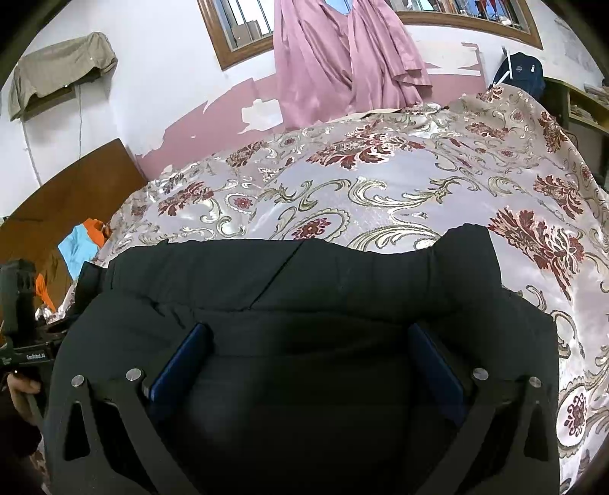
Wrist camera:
the surface at (165, 80) range from camera (m): 0.870
the surface at (396, 318) distance from lens (m): 0.113
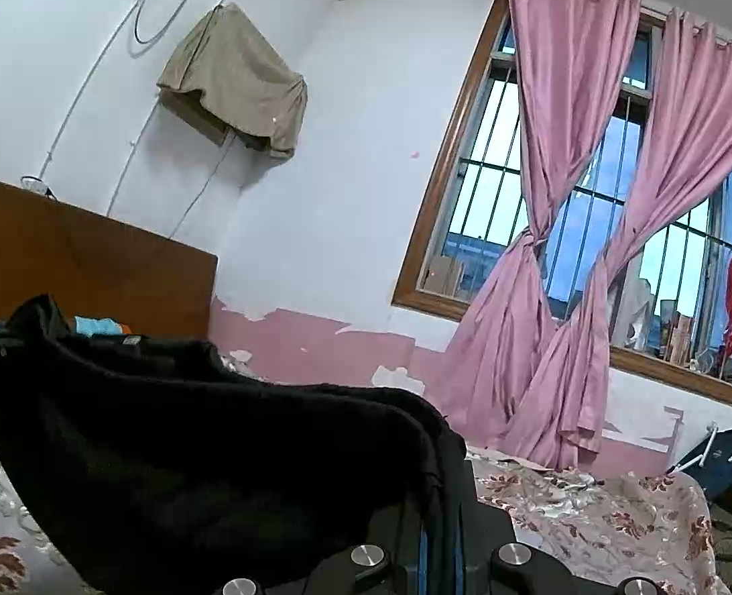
the surface at (398, 329) range from camera (m): 1.641
the surface at (457, 39) distance from lens (m): 1.832
